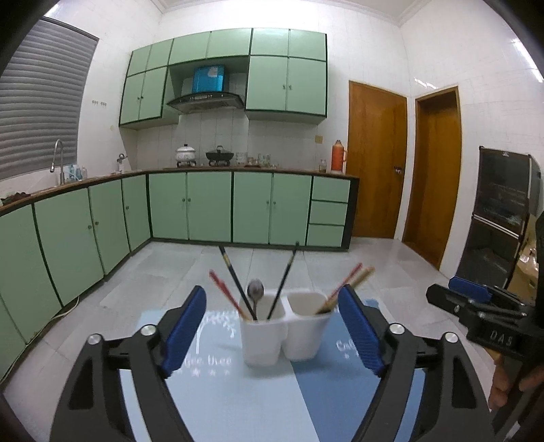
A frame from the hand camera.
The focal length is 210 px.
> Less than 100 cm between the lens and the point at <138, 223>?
no
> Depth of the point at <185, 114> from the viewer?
210.4 cm
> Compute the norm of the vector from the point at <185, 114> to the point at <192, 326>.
268.6 cm
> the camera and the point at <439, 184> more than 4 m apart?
no
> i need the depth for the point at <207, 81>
172.9 cm
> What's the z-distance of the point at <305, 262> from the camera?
183.6 cm
